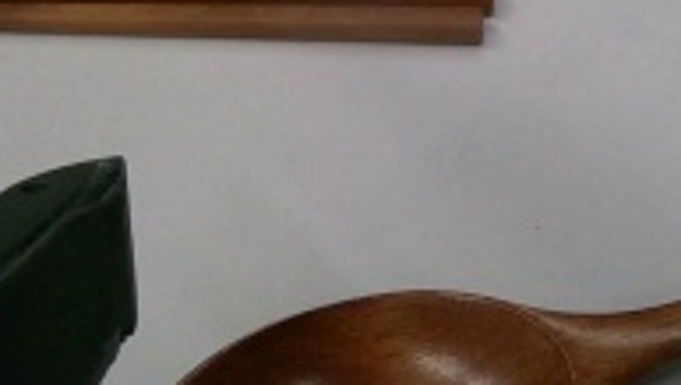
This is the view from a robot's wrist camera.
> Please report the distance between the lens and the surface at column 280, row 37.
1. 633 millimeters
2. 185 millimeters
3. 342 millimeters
2
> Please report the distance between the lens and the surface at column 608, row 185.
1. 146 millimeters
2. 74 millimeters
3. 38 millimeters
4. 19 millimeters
1
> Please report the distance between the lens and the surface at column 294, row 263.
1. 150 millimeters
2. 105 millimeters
1
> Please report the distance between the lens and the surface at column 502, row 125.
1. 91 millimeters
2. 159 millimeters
2
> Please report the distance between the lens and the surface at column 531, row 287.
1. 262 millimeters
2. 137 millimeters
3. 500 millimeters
2
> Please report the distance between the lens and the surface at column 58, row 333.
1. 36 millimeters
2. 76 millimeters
2
